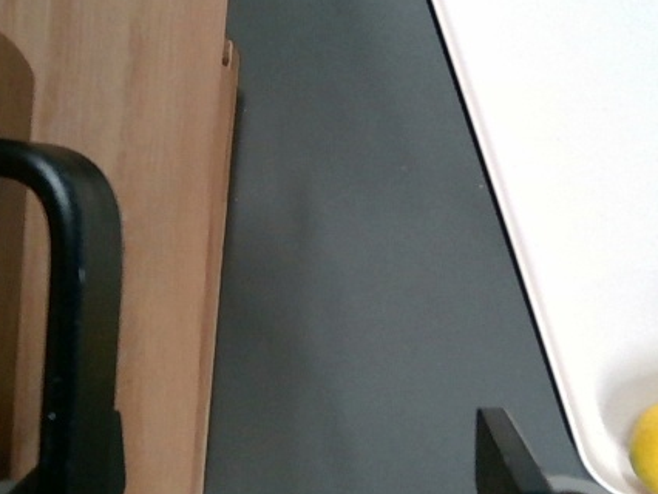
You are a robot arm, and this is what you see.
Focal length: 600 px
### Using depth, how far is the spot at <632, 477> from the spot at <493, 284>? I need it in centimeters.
It's about 12.6 centimeters.

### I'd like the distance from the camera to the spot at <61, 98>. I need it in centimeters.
It's roughly 15.1 centimeters from the lens.

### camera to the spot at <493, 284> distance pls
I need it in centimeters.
Somewhere near 34.7 centimeters.

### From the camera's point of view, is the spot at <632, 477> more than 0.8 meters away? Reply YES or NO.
NO.

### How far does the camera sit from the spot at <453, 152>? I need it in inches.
The camera is 13.7 inches from the spot at <453, 152>.

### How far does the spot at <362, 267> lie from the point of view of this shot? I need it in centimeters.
It's about 37.2 centimeters away.

